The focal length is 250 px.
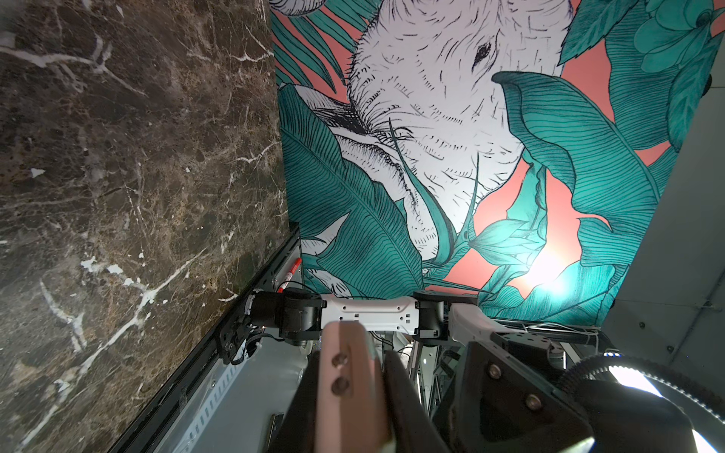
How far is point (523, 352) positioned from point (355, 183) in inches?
20.99

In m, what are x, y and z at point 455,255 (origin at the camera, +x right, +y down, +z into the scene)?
(0.297, 0.101, 0.752)

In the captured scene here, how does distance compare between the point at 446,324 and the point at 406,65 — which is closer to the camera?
the point at 446,324

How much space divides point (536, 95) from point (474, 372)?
0.665m

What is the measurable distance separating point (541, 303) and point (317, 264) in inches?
27.58

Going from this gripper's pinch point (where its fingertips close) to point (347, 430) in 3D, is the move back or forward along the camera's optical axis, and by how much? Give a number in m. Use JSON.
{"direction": "back", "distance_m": 0.034}

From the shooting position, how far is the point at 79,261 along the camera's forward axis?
0.222 metres

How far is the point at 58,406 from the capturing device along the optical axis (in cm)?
21.3

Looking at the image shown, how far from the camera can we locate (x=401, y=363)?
0.274 ft

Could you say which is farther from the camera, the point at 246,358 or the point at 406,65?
the point at 406,65

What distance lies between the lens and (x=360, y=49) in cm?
60.9

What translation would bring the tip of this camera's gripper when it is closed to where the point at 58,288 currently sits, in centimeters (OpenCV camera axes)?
(-24.4, 0.3, 11.5)

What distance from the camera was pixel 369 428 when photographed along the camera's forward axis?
0.198 feet

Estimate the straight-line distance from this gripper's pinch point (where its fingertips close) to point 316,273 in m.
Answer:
0.766

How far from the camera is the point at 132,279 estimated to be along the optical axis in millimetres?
271

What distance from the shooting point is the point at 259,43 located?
51.1 centimetres

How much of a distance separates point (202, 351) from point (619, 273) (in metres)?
1.019

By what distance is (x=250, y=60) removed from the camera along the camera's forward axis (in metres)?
0.478

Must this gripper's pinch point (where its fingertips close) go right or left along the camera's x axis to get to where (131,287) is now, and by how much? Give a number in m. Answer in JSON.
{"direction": "left", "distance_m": 0.237}

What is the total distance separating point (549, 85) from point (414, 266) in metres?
0.536

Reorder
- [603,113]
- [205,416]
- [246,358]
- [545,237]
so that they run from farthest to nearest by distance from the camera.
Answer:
[545,237]
[603,113]
[246,358]
[205,416]

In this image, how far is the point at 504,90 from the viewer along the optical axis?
0.596 m

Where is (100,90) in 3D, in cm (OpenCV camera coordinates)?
(-23.3, -10.9, 23.2)

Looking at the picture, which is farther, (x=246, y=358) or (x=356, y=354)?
(x=246, y=358)

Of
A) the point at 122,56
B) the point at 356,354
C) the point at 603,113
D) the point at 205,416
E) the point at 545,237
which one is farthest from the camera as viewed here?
the point at 545,237

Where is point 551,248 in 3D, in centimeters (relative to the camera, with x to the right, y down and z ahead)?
(54.6, 7.7, 70.6)

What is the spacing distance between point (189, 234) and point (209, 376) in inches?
8.49
